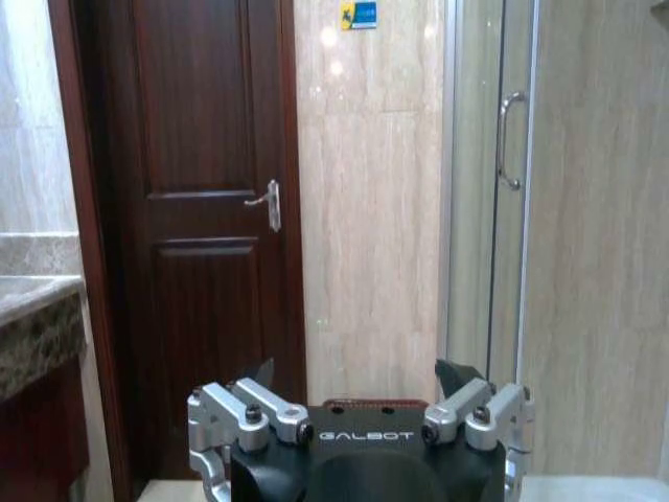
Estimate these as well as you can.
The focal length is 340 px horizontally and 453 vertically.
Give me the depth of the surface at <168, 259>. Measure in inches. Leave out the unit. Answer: 53.7
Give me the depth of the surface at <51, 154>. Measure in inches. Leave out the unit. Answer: 47.9
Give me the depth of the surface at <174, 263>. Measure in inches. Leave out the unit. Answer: 53.7
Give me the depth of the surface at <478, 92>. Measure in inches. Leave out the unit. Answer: 45.2
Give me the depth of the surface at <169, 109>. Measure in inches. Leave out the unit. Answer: 50.4
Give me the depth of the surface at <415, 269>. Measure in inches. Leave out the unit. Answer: 49.0
